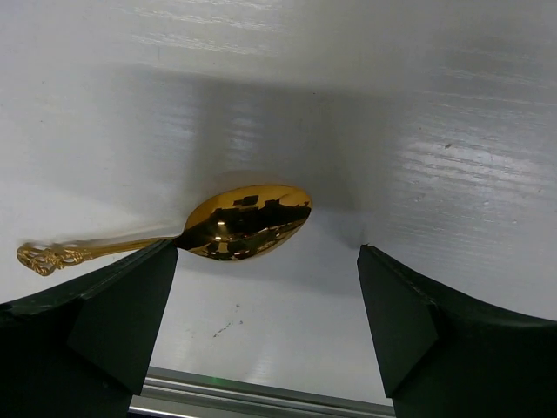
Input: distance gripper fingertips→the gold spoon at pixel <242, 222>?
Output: Around 1.7 cm, I'd say.
